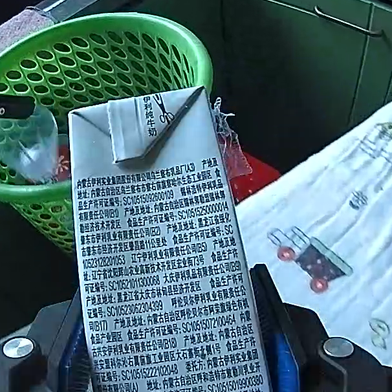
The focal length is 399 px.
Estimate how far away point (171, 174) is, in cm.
9.9
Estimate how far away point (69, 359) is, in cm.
7.4
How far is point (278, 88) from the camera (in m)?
0.833
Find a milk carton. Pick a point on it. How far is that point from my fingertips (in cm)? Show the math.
Where the fingertips would meet: pixel (177, 283), depth ≈ 12.9 cm
Milk carton: pixel (169, 284), depth ≈ 8.7 cm
Forward = object depth - fingertip depth = 8.7 - 12.9 = -4.2 cm
Right of the fingertips ≈ -0.2 cm
Down from the fingertips ≈ -1.2 cm
Distance = √(forward² + right² + down²) = √((-4.2)² + (-0.2)² + (-1.2)²) = 4.4 cm
